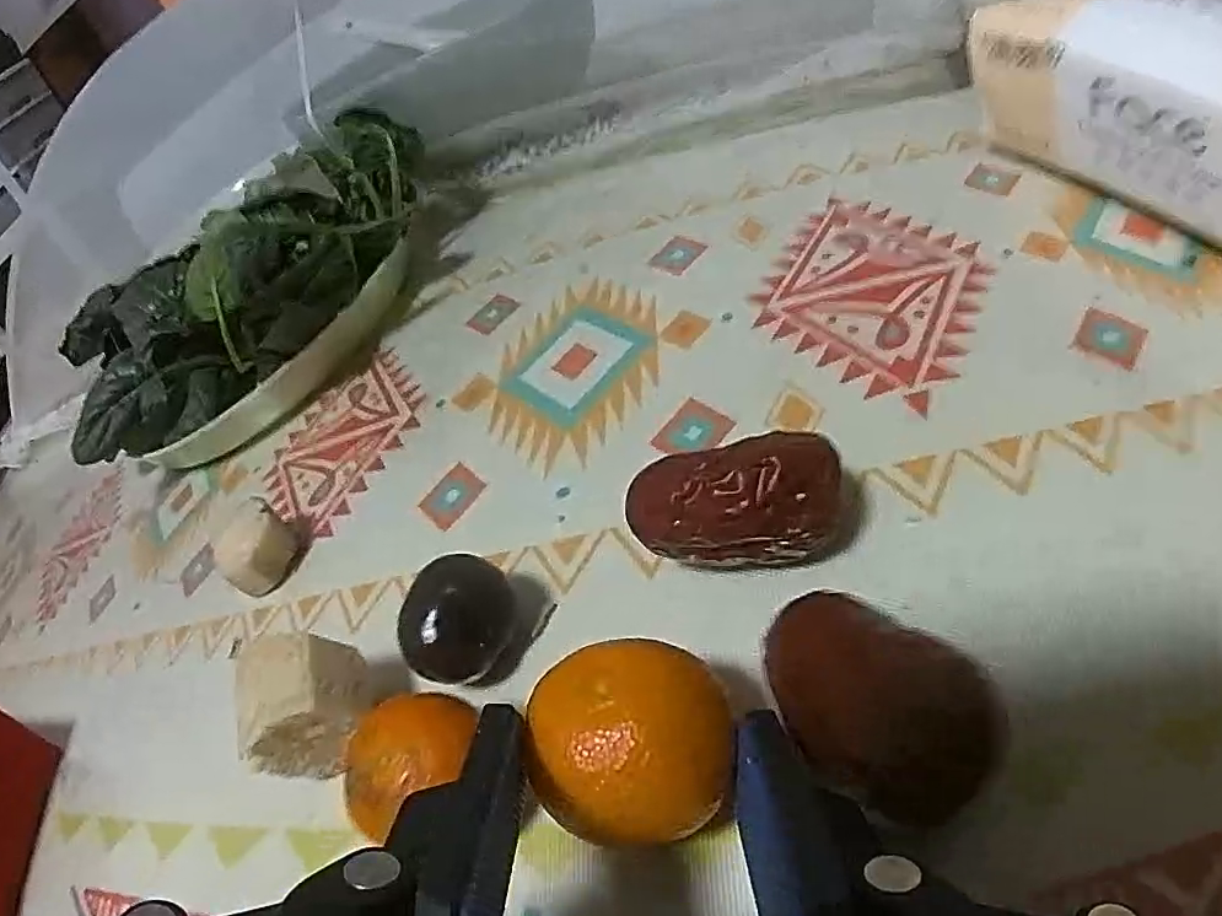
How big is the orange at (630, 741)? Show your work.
True size: about 3.2 cm
Opposite edges: (630, 639), (630, 844)
Apparent size = 844 - 639 = 205 px
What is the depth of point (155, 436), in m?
0.272
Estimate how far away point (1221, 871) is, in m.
0.085
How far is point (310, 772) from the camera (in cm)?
16.0
